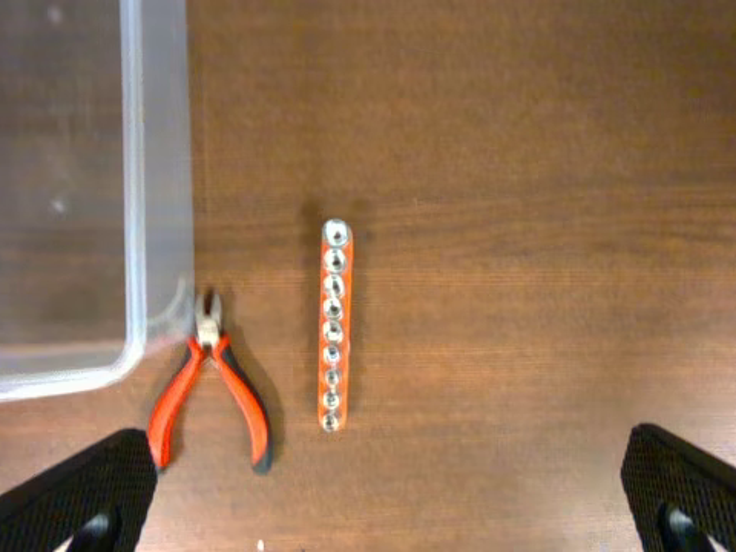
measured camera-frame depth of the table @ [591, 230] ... 12 inches
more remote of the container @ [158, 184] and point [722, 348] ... point [722, 348]
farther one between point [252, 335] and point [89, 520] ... point [252, 335]
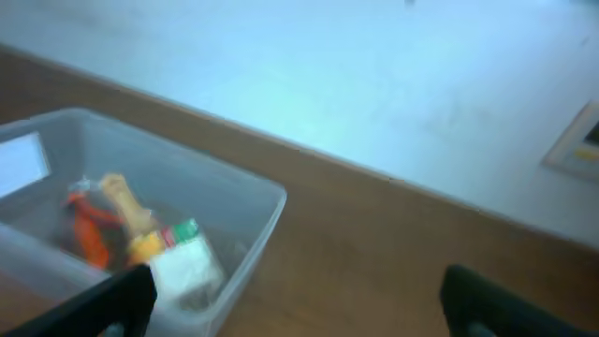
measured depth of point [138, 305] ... 3 inches
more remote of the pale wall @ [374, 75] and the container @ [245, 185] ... the pale wall
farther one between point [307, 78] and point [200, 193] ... point [307, 78]
